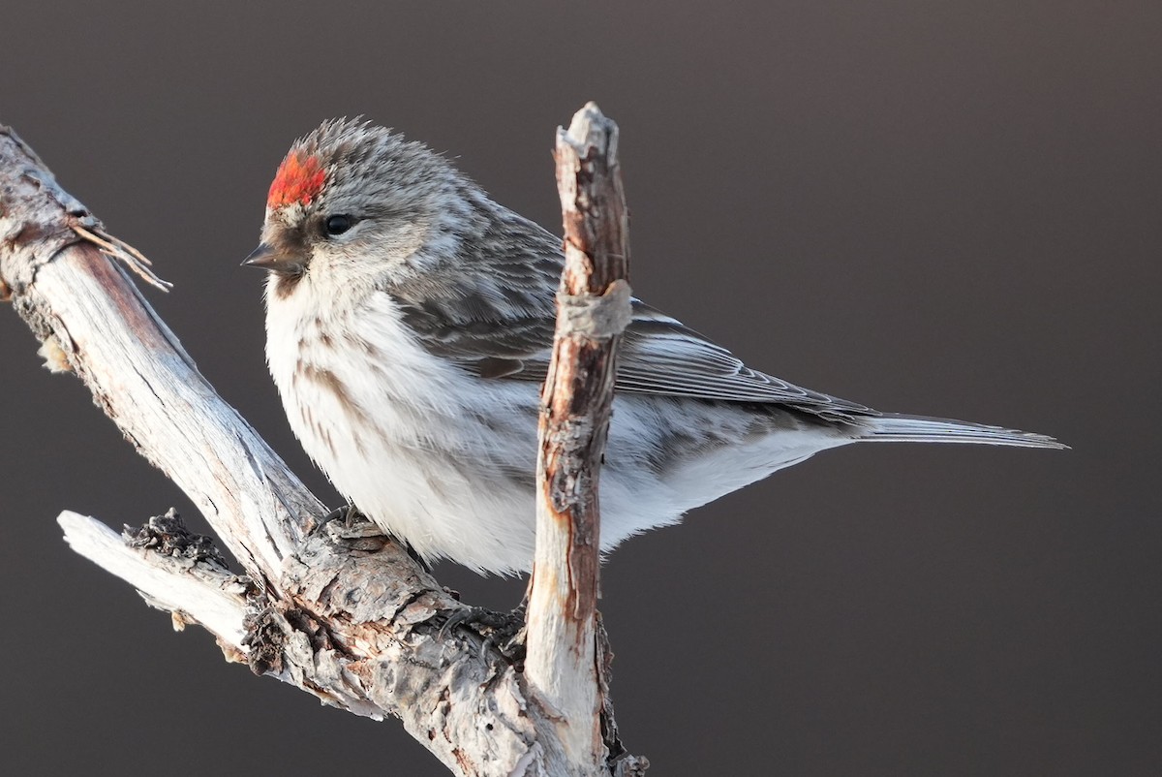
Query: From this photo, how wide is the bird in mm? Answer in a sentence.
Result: That'd be about 51 mm.
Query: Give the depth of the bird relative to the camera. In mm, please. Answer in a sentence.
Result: Its depth is about 258 mm.
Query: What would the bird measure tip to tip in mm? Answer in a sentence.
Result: It comes to about 122 mm.
